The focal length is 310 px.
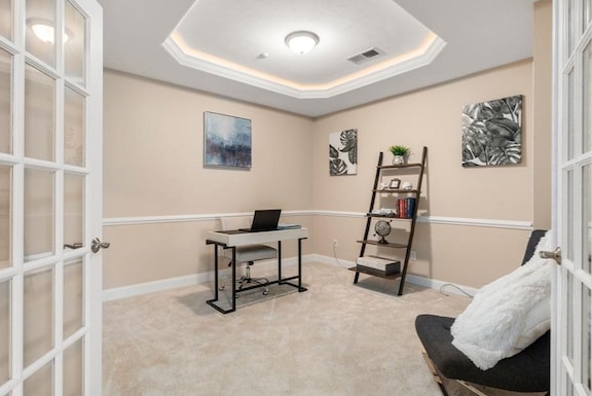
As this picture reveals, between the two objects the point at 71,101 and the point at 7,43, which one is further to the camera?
the point at 71,101

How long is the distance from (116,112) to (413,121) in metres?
3.34

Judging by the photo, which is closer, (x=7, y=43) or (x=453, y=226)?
(x=7, y=43)

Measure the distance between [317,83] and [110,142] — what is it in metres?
2.54

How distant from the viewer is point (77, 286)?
1235 mm

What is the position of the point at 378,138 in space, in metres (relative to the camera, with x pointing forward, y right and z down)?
(4.20, 1.09, -0.79)

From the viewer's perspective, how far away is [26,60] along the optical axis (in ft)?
3.10

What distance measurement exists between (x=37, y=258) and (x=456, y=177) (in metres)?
3.62

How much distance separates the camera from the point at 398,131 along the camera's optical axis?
13.1 ft

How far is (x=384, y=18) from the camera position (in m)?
2.57

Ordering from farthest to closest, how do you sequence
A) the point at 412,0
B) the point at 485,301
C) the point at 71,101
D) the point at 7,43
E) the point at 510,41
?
the point at 510,41 → the point at 412,0 → the point at 485,301 → the point at 71,101 → the point at 7,43

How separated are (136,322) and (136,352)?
0.54 meters

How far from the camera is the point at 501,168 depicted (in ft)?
10.3

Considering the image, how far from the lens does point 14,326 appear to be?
90cm

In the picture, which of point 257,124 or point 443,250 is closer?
point 443,250

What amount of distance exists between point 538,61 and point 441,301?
2223 mm

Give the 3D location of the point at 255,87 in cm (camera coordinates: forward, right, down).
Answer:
(371, -49, -131)

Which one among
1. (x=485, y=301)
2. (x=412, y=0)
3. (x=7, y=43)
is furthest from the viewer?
(x=412, y=0)

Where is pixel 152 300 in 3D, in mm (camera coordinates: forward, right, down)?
(3103, -1451, 1037)

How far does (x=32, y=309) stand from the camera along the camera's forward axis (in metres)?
1.00

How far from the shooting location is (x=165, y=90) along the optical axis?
349 cm

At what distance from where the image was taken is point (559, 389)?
1.09 meters

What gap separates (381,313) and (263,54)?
2.77 metres
